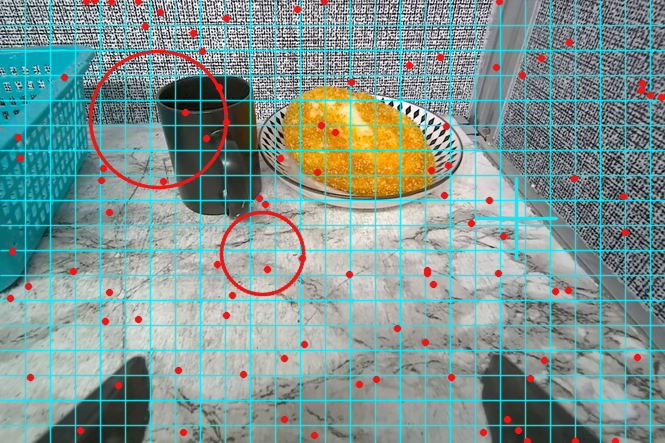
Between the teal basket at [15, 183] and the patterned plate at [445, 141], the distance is 37.4 centimetres.
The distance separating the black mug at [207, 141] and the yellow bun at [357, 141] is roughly 12.8 centimetres.
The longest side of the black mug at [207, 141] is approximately 12.5 centimetres.
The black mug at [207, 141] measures 7.4 centimetres across.
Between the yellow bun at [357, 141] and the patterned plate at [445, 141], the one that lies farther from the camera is the patterned plate.
